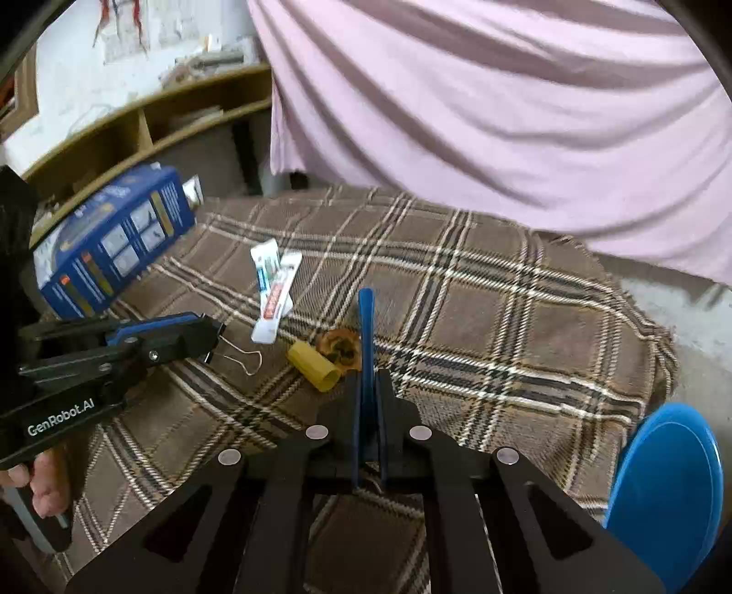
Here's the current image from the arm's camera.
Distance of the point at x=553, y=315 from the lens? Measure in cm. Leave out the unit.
13.0
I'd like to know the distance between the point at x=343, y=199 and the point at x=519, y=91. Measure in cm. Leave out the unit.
61.5
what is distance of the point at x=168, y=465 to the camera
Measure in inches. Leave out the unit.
3.8
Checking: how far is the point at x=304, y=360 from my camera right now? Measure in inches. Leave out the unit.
5.6
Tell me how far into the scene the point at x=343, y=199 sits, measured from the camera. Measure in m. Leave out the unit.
0.248
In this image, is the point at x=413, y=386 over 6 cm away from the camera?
yep
